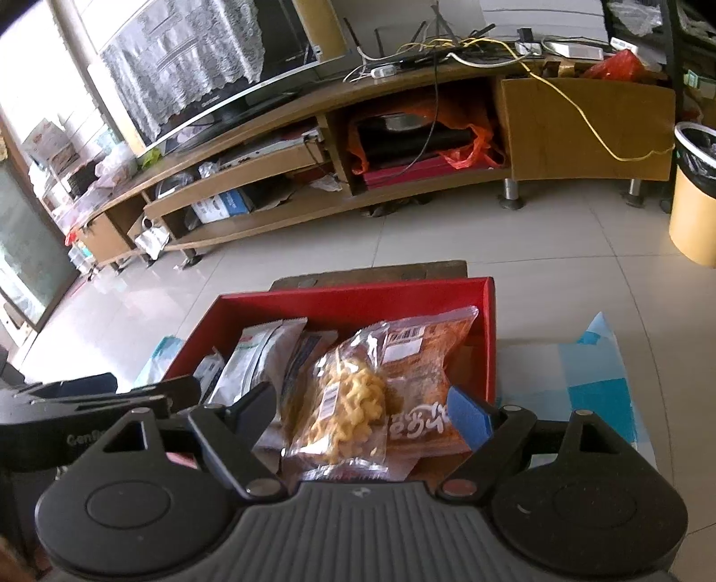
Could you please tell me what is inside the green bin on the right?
The bin on the right is actually yellow, and it has a black liner in it.

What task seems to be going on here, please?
Picking up or placing packaged snacks

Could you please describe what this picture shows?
A black gripper is positioned in front of a red box of packaged snacks in a tiled room, with a long wooden TV stand, a partly covered television and a yellow bin in the background.

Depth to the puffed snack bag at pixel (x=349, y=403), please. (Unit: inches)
8.3 inches

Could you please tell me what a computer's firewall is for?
Blocking unwanted network traffic

